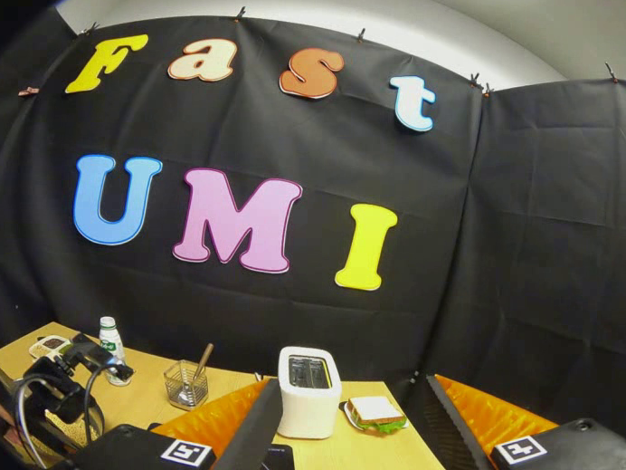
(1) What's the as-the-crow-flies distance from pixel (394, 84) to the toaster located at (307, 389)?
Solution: ~1196 mm
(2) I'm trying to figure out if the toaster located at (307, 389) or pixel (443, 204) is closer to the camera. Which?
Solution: the toaster located at (307, 389)
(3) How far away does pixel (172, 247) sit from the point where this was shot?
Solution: ~858 mm
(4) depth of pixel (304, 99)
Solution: ~944 mm
